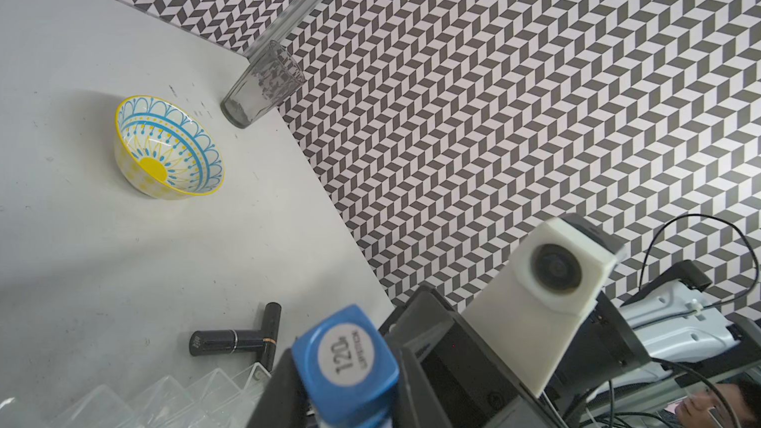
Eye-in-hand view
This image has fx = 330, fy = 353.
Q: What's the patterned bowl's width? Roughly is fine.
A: 12cm
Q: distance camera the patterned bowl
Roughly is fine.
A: 40cm
